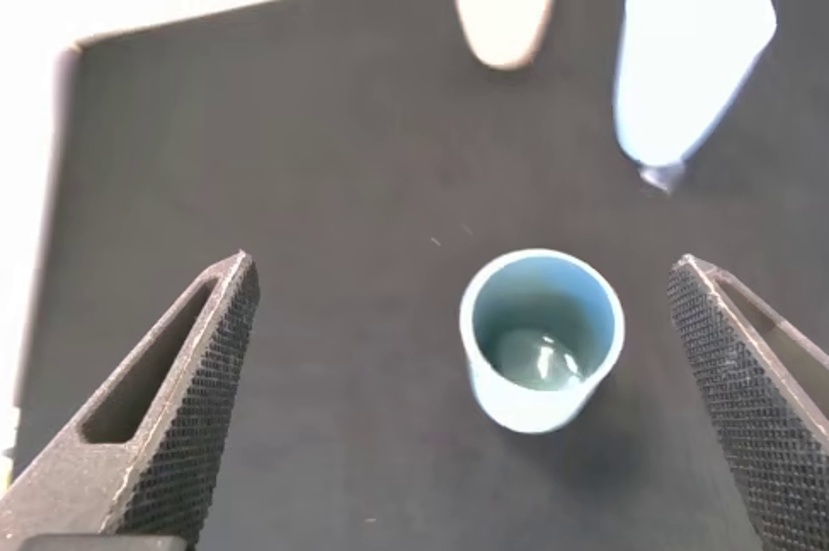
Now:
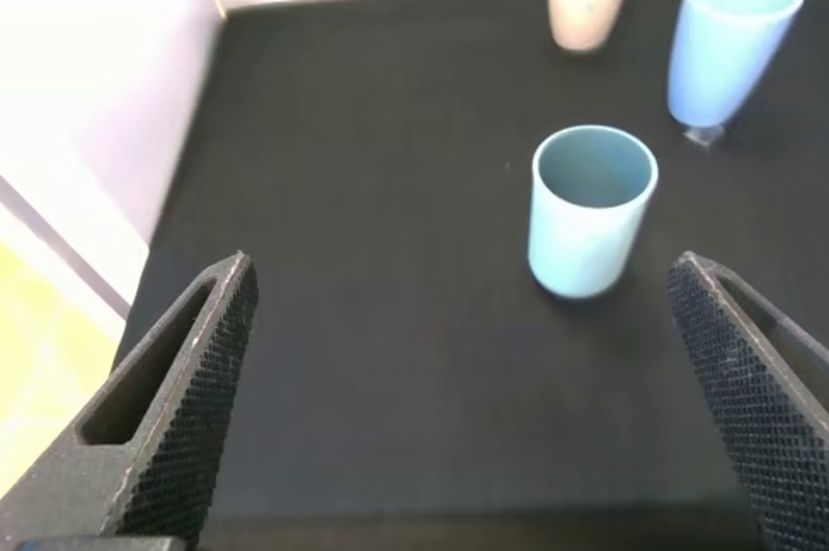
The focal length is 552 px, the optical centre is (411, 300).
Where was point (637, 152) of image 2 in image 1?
[588, 279]
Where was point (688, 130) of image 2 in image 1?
[643, 168]
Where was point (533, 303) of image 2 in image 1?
[481, 437]
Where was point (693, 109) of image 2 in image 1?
[647, 151]
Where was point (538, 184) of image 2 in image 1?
[468, 341]
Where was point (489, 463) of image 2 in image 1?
out of view
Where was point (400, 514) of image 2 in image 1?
out of view
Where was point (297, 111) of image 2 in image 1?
[175, 178]
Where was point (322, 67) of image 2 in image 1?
[201, 110]
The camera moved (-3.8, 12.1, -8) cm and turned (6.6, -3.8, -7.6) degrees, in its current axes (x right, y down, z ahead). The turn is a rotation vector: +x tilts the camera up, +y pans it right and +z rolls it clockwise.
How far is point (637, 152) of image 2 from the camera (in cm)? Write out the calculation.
Same point in image 1: (588, 279)
Lens distortion: small
With the camera's turn undone = (588, 279) rotated by (-6.6, 3.8, 7.6) degrees = (627, 370)
Shift in y = 370 − 152 = 218 px
Pixels from centre = 370 − 300 = 70 px
Depth = (focal length × move down − pixels from centre × move ahead) ÷ shift = (552 × 12.1 − 70 × (-8)) ÷ 218 = (6679.2 − (-560)) ÷ 218 = 7239.2 ÷ 218 = 33.2 cm
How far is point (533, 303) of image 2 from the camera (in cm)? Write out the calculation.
Same point in image 1: (481, 437)
Lens distortion: small
With the camera's turn undone = (481, 437) rotated by (-6.6, 3.8, 7.6) degrees = (498, 519)
Shift in y = 519 − 303 = 216 px
Pixels from centre = 519 − 300 = 219 px
Depth = (focal length × move down − pixels from centre × move ahead) ÷ shift = (552 × 12.1 − 219 × (-8)) ÷ 216 = (6679.2 − (-1752)) ÷ 216 = 8431.2 ÷ 216 = 39.0 cm
